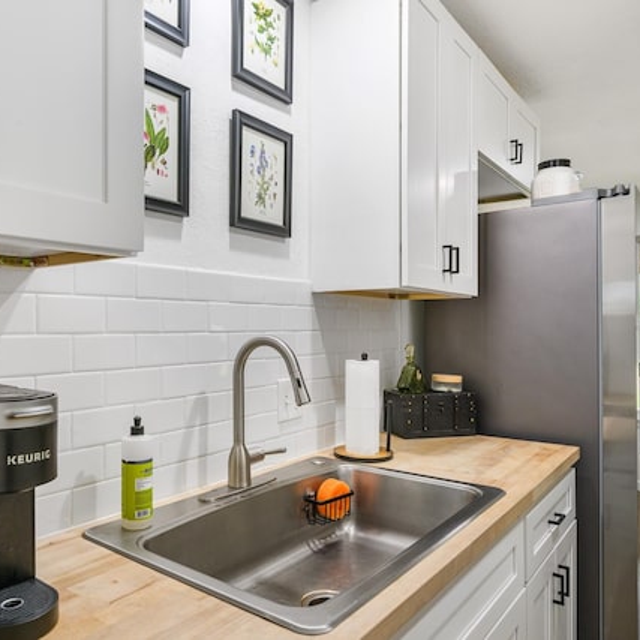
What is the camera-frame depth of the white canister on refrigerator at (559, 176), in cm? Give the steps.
Edges: (531, 184), (581, 184)
Real size parallel to the image plane ≈ 20.2 cm
Size in the image = 581 - 531 = 50 px
Focal length ≈ 590 px
Distance from the camera = focal length * real size / size in the image = 590 * 20.2 / 50 = 238.4 cm
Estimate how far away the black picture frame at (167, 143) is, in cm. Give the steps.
Edges: (168, 78), (167, 214)
Real size parallel to the image plane ≈ 33.5 cm
Size in the image = sqrt((168 - 167)^2 + (214 - 78)^2) = 136 px
Distance from the camera = focal length * real size / size in the image = 590 * 33.5 / 136 = 145.3 cm
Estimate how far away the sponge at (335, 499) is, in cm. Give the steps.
Edges: (333, 478), (333, 521)
Real size parallel to the image plane ≈ 11.6 cm
Size in the image = 521 - 478 = 43 px
Distance from the camera = focal length * real size / size in the image = 590 * 11.6 / 43 = 159.2 cm
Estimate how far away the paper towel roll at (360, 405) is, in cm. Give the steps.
Edges: (364, 354), (364, 456)
Real size parallel to the image plane ≈ 31.9 cm
Size in the image = 456 - 354 = 102 px
Distance from the camera = focal length * real size / size in the image = 590 * 31.9 / 102 = 184.5 cm
